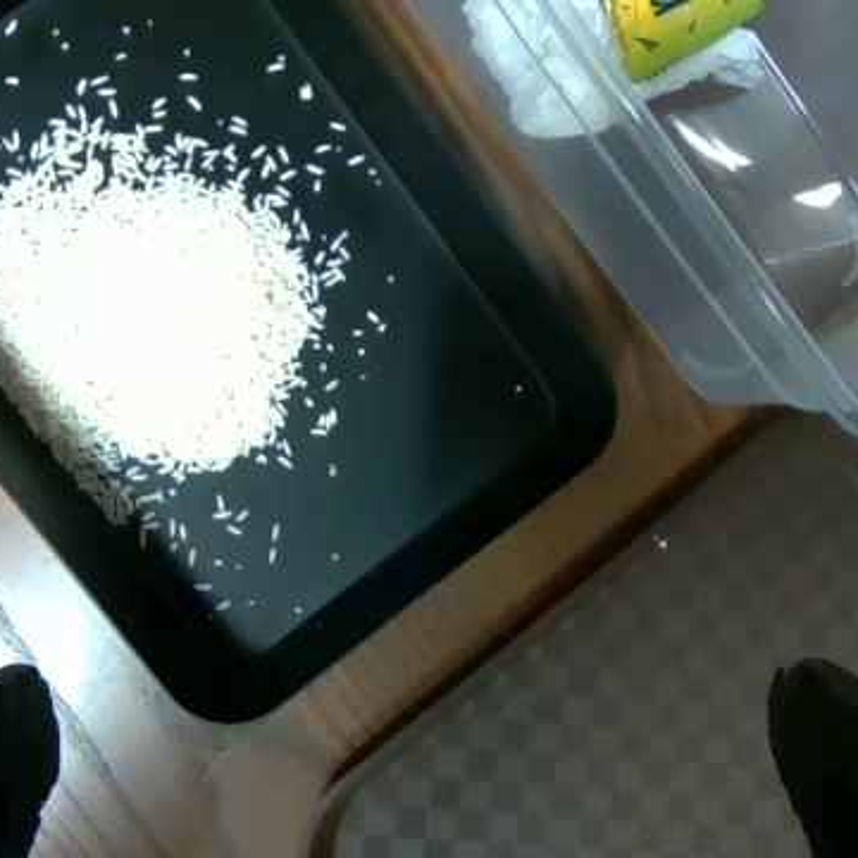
> does the gripper need to shift right to line up with the black tray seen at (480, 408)
Yes or no?
yes
> How far must the end effector travel sideways and vertically to aim directly at the yellow-green wrapper? No need to be exact.
Shift it 9 centimeters to the right and 8 centimeters up.
> Quick one: depth of the yellow-green wrapper? No need to be exact.
Looks like 27 centimeters.
> The black tray — how far ahead of the fingertips along the approach axis? No need to be exact.
Approximately 21 centimeters.
